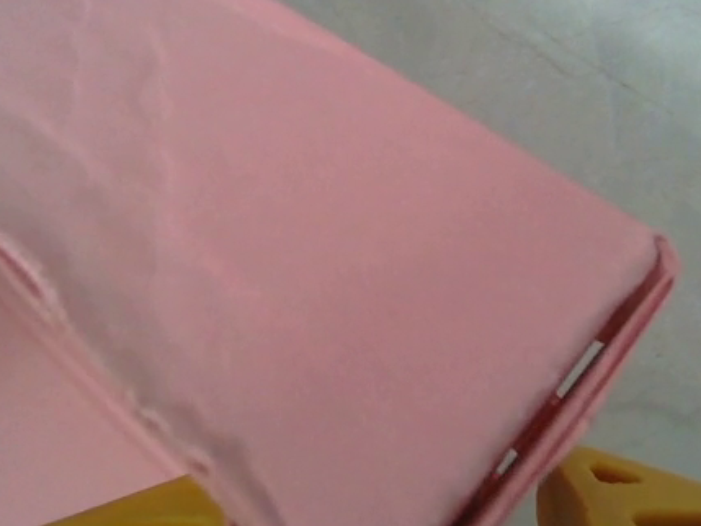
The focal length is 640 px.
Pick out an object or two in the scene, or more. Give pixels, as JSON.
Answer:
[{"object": "folded wall", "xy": [298, 288]}]

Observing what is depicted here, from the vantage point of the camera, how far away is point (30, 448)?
16.2 cm

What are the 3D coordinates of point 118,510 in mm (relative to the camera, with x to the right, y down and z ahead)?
(-26, 28, 75)

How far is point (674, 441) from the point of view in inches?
5.32

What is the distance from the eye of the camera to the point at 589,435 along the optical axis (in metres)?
0.14

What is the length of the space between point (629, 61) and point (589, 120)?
0.069 ft

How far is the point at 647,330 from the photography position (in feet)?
0.47

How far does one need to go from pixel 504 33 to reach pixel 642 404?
0.343ft

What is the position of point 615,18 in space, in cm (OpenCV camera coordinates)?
(7.3, -6.7, 16.9)

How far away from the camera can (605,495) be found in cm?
7.1

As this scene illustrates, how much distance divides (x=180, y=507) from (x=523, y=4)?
6.22 inches

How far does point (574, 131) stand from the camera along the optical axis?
16.1 cm

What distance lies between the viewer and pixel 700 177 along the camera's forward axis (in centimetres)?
15.1

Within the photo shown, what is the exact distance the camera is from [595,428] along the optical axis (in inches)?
5.49

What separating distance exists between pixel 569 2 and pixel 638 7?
19 millimetres
